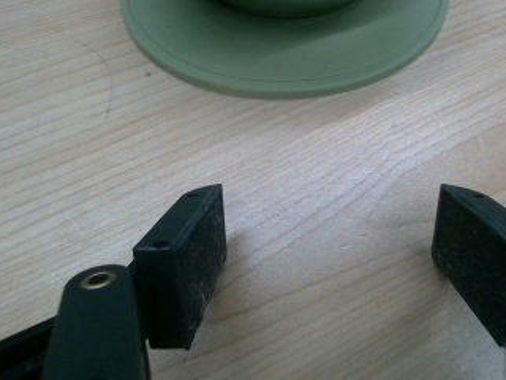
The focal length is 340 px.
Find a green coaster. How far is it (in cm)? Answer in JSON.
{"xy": [245, 54], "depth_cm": 14.4}
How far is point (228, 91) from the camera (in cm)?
13.8
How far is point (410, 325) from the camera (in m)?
0.097
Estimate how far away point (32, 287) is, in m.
0.103
